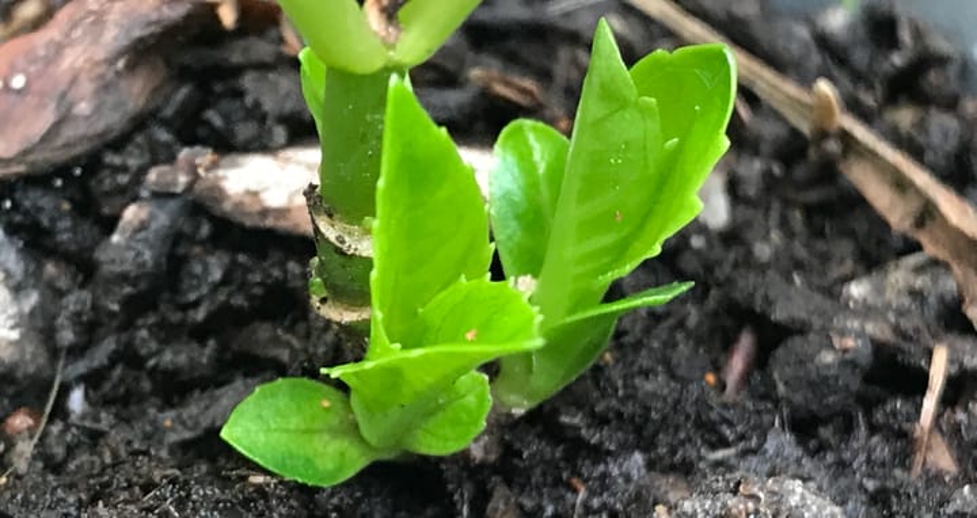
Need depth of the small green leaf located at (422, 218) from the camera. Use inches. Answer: 5.8 inches
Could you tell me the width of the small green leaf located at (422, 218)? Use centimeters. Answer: 1.0 centimeters
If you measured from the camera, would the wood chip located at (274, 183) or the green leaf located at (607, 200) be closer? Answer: the green leaf
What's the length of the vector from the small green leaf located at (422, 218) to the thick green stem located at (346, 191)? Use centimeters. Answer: 1.3 centimeters
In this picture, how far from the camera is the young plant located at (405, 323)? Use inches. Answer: 6.2 inches
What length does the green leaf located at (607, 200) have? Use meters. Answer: 0.038 meters
